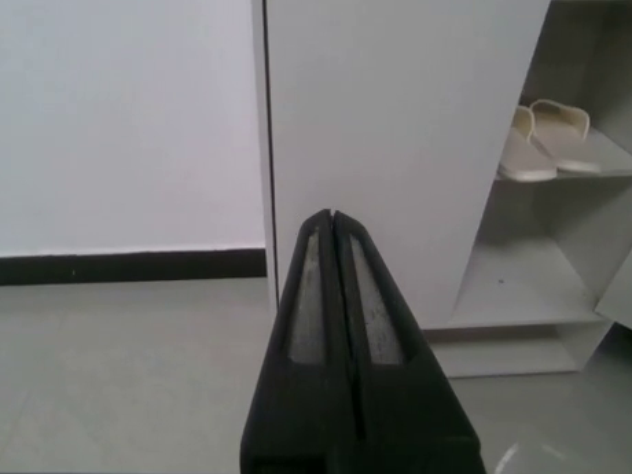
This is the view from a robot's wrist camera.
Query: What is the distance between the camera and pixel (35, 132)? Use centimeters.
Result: 72.5
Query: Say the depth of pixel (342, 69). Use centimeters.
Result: 43.7
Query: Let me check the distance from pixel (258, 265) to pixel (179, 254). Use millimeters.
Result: 162
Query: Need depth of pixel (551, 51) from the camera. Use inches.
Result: 28.8
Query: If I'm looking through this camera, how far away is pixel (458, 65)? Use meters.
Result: 0.448
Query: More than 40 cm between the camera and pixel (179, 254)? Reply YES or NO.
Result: YES
